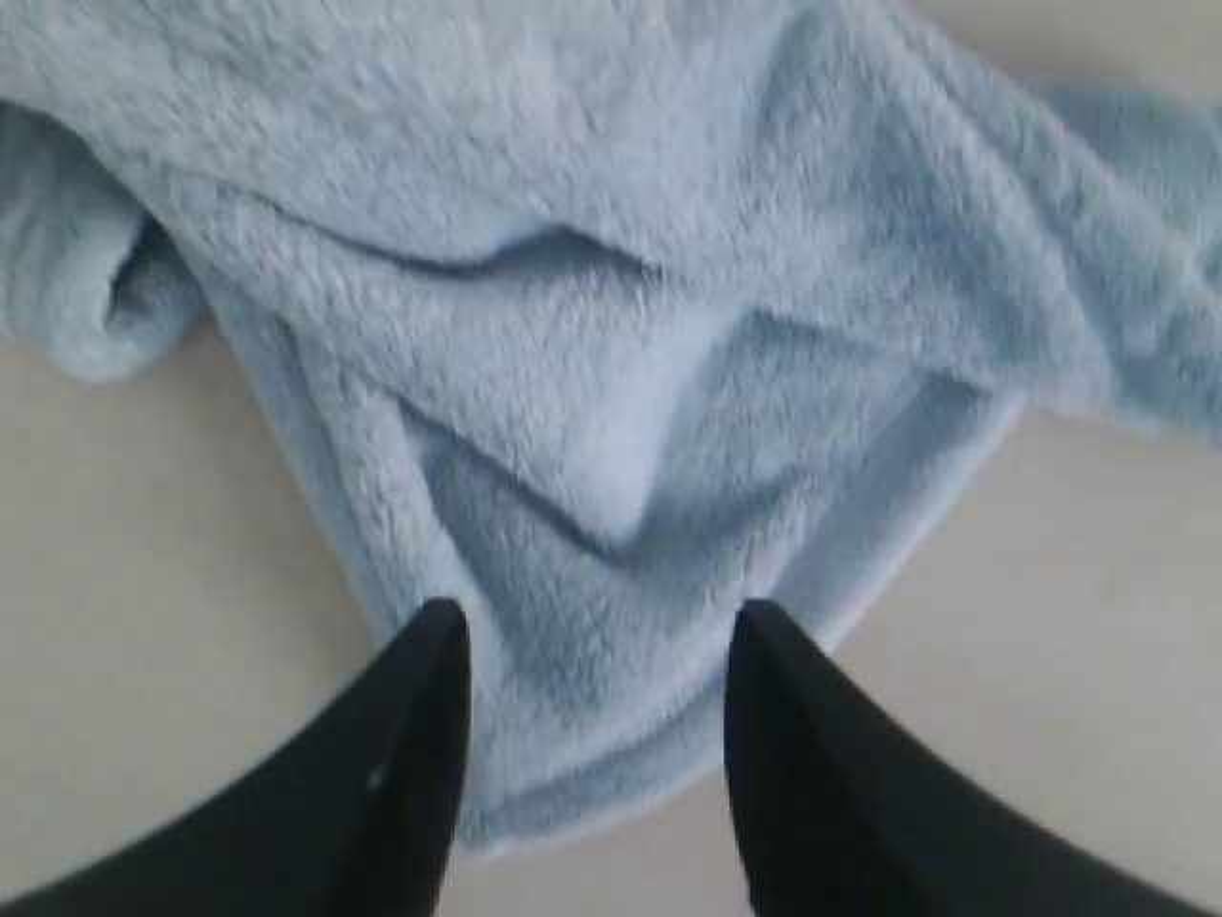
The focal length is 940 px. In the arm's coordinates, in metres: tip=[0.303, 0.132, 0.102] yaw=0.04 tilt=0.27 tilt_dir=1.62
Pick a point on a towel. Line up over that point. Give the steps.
Towel: at (804, 295)
Where the gripper would land: (599, 529)
Gap right in the picture: about 0.045 m
Gap up in the picture: about 0.053 m
Picture right, in the arm's axes = (cos(yaw), sin(yaw)) = (cos(0.04), sin(0.04)) = (0.999, 0.040)
Picture up, in the arm's axes = (-sin(yaw), cos(yaw)) = (-0.040, 0.999)
Move = gap right * picture right + gap up * picture up = 0.045 * (0.999, 0.040) + 0.053 * (-0.040, 0.999) = (0.043, 0.055) m
Goal = tip + move = (0.303, 0.132) + (0.043, 0.055) = (0.346, 0.187) m
Length of the move = sqrt(0.043^2 + 0.055^2) = 0.070 m
Already lined up (within 0.02 m)? 0.070 >= 0.02, so no
